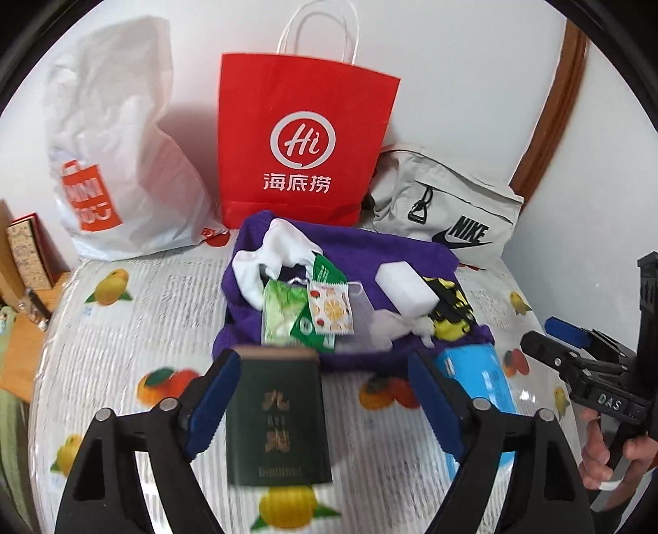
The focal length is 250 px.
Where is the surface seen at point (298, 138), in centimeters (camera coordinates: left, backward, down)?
(3.4, -28.8, -19.1)

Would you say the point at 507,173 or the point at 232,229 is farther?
the point at 507,173

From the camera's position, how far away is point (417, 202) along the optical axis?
1.242 ft

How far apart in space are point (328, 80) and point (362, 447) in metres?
0.417

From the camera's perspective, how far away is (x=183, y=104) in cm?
28.4

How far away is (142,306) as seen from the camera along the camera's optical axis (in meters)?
0.262

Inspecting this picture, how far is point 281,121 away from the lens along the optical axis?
0.868 ft

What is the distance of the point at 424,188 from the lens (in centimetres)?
37.1

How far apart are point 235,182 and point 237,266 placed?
5.29 inches

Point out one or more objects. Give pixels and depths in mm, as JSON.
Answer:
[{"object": "dark green box", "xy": [279, 415], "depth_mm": 173}]

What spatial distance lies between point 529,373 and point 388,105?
482 millimetres

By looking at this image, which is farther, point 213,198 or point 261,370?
point 213,198

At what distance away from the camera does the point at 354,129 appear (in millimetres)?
290

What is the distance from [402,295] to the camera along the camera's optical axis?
0.318 meters

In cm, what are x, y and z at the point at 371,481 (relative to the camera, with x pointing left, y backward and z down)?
(-4.7, -19.5, 19.8)

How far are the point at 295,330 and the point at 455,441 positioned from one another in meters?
0.198

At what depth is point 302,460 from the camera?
0.501 feet

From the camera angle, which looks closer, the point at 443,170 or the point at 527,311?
the point at 443,170
